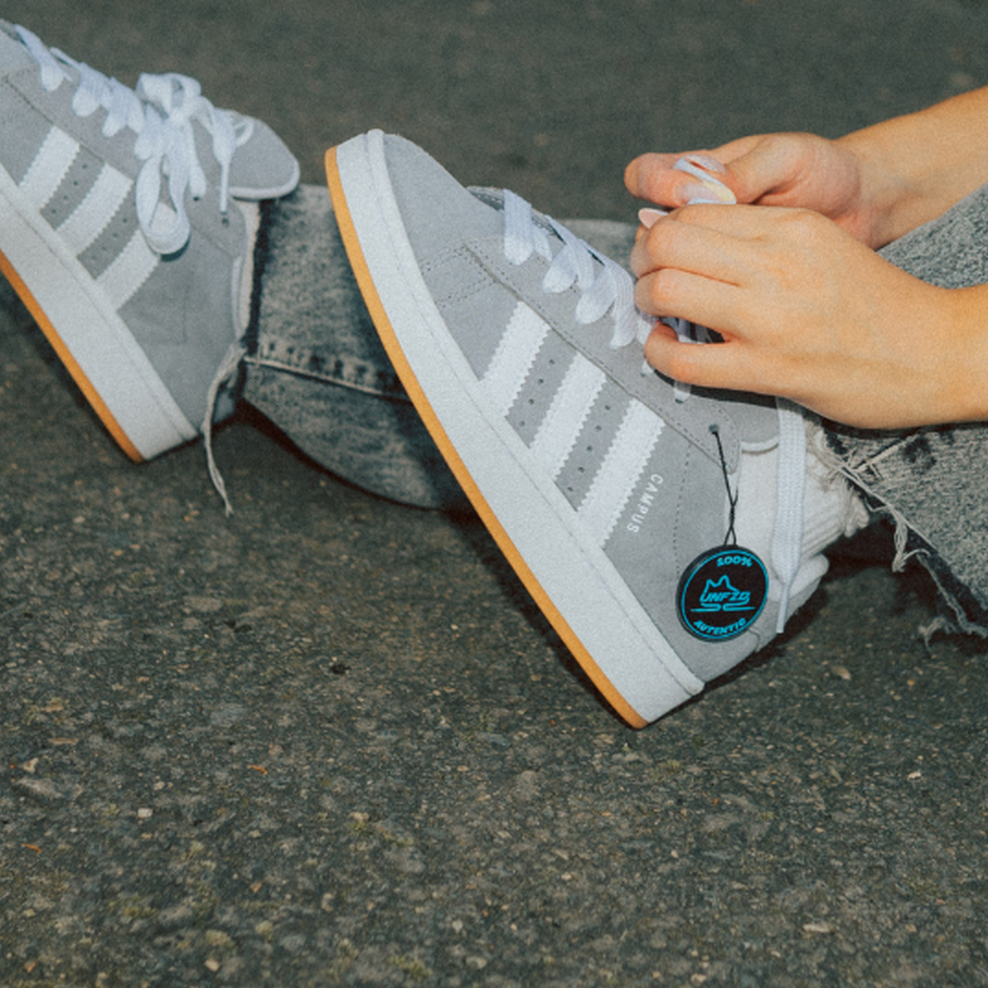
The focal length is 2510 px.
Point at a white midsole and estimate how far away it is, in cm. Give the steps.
Position in the image: (506, 457)
Endpoints: (335, 153), (655, 716)
Apparent size = √((655 − 335)² + (716 − 153)²) = 648 px
Physical size ≈ 26.3 cm
Distance from the camera = focal length × physical size ÷ apparent size = 2510 × 26.3 ÷ 648 = 101.9 cm
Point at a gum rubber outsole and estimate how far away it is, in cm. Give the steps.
Position in the image: (459, 459)
Endpoints: (326, 160), (630, 723)
Apparent size = √((630 − 326)² + (723 − 160)²) = 640 px
Physical size ≈ 26.1 cm
Distance from the camera = focal length × physical size ÷ apparent size = 2510 × 26.1 ÷ 640 = 102.4 cm
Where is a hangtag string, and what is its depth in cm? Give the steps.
Position in the image: (727, 490)
Endpoints: (714, 422), (735, 545)
Apparent size = √((735 − 714)² + (545 − 422)²) = 125 px
Physical size ≈ 5.2 cm
Distance from the camera = focal length × physical size ÷ apparent size = 2510 × 5.2 ÷ 125 = 104.4 cm
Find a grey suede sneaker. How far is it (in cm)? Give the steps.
Position in the image: (578, 431)
Endpoints: (352, 138), (749, 652)
Apparent size = √((749 − 352)² + (652 − 138)²) = 649 px
Physical size ≈ 26.6 cm
Distance from the camera = focal length × physical size ÷ apparent size = 2510 × 26.6 ÷ 649 = 102.9 cm
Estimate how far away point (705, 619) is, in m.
1.037
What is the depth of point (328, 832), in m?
0.985
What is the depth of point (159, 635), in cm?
107.9
